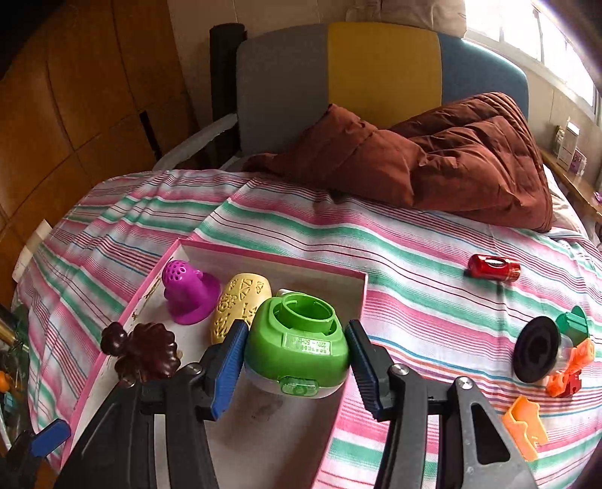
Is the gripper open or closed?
The gripper is open.
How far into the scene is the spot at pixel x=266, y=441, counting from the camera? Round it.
12 cm.
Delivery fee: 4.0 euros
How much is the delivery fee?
The delivery fee is 4.0 euros.
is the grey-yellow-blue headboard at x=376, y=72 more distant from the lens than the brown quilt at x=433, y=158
Yes.
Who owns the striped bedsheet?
The photo can't tell me who owns it.
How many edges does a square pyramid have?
A square pyramid has eight edges.
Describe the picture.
A black and blue gripper reaches over a striped bed holding a pink-edged box of colorful plastic objects, with more small items lying on the right and a puffy brown quilt near the headboard.
